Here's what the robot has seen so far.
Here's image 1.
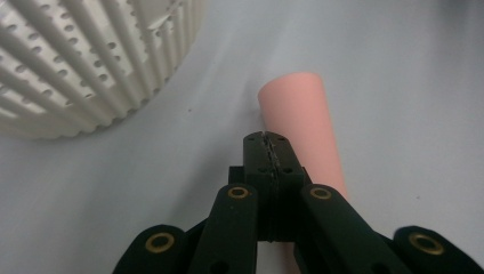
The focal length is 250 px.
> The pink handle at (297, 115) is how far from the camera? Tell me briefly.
9.6 cm from the camera.
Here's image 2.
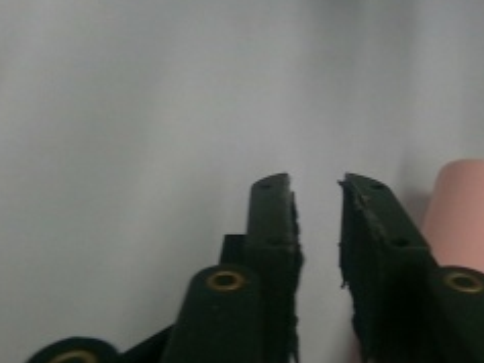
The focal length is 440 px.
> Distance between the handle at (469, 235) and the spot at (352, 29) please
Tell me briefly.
It comes to 9.2 cm.
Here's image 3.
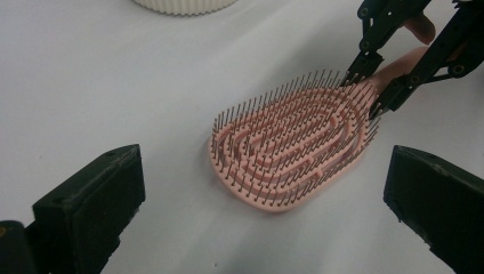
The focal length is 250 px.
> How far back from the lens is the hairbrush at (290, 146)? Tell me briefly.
Around 16.4 cm.
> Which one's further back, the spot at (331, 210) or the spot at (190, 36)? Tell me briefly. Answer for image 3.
That's the spot at (190, 36).
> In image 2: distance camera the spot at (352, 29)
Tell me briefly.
It's about 16.9 cm away.
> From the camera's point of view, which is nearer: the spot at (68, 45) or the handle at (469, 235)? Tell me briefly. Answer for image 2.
The handle at (469, 235).
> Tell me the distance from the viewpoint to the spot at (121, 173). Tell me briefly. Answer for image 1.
Estimated at 11.4 cm.
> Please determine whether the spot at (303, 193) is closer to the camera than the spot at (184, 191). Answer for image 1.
yes
